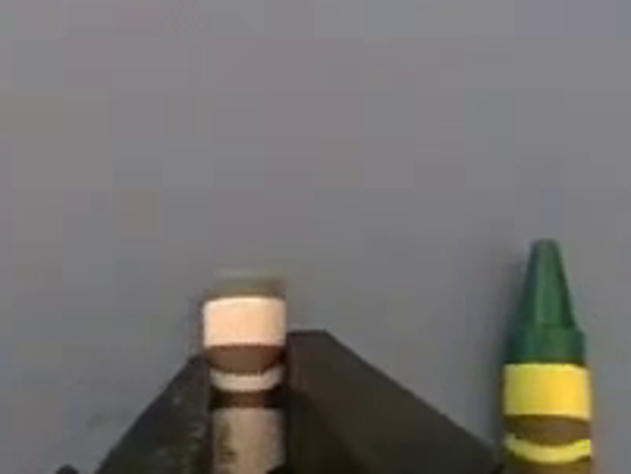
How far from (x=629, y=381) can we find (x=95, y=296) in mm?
57

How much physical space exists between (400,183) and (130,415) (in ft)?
0.12

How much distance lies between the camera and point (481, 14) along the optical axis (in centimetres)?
12.0

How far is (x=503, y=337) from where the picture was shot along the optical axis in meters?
0.11

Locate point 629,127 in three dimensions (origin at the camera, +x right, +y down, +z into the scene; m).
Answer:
(0.034, -0.012, 0.120)

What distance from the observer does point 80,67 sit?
0.11 meters

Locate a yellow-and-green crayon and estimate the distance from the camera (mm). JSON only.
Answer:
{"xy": [544, 390], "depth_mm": 106}

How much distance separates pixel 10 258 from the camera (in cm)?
10.3

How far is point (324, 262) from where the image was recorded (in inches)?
4.33

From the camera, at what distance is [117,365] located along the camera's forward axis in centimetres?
10.3

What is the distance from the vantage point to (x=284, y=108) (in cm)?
11.2

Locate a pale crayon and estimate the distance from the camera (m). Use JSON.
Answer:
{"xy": [243, 334], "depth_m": 0.099}

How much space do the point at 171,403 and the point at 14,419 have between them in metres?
0.02

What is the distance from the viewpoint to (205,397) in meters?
0.09

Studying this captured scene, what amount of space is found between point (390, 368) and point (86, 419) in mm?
32

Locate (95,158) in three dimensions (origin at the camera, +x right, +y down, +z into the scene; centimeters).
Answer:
(-2.4, -0.8, 10.7)
